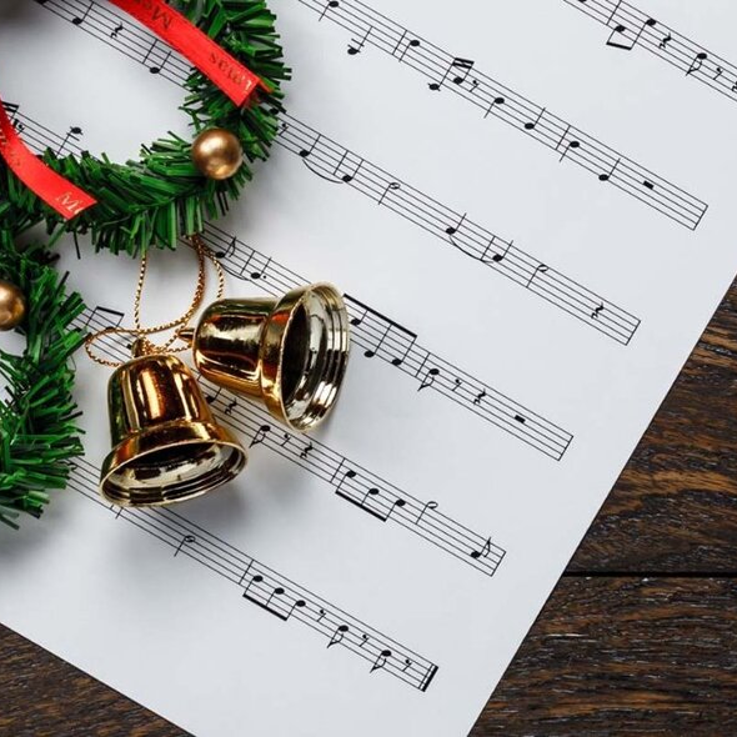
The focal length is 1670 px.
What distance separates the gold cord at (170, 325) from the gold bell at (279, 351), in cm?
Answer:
Straight line: 3.9cm.
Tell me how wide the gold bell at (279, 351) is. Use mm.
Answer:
Roughly 39mm.
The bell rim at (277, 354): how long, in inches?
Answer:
Best guess, 1.3in.
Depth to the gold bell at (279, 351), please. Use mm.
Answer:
Approximately 385mm.
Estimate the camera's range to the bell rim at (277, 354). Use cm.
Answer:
Roughly 38.5cm.
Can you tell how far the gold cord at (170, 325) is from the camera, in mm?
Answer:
Somewhere near 411mm.
